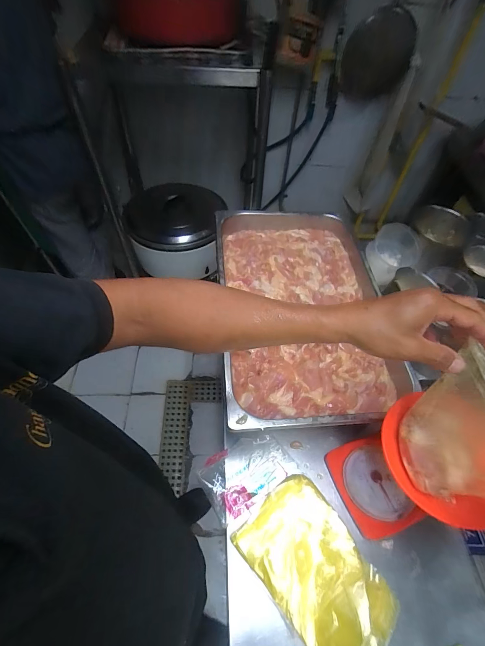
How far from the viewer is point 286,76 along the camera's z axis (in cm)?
123.5

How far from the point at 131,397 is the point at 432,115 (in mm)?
1739

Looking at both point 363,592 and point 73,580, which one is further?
point 363,592

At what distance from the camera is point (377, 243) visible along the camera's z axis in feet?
2.60

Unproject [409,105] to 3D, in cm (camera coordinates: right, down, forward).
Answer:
(66.7, -83.6, 130.9)

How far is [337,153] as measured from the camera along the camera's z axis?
149.8cm

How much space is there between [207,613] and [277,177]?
192.5 centimetres

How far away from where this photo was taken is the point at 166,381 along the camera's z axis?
56.69 inches

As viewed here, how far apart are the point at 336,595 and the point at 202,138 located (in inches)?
64.60

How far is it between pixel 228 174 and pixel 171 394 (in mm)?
1160

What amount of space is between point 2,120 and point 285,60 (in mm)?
917

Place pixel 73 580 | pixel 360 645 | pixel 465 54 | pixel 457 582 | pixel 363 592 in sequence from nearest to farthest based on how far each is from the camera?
pixel 73 580 < pixel 360 645 < pixel 363 592 < pixel 457 582 < pixel 465 54

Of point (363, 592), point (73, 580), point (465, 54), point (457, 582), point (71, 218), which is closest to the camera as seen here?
point (73, 580)

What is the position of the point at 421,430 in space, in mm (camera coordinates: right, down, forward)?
(221, 139, 346)

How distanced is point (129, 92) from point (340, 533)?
1.72 metres

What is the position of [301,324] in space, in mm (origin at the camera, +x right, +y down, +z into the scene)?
(59, 7, 301)

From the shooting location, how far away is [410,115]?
1332 millimetres

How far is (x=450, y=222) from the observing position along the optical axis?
2.677ft

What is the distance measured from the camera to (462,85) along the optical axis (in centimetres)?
136.6

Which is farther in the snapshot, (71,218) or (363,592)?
(71,218)

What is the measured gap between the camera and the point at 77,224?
1.22 m

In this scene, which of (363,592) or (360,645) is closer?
(360,645)

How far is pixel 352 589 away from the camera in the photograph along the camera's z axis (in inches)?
13.31
